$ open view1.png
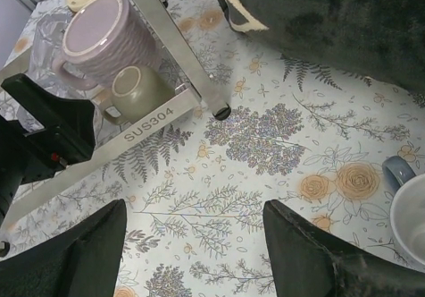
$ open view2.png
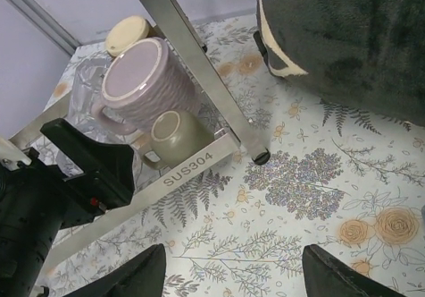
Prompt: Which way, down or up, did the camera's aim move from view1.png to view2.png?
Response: up

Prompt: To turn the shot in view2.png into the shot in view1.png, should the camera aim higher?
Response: no

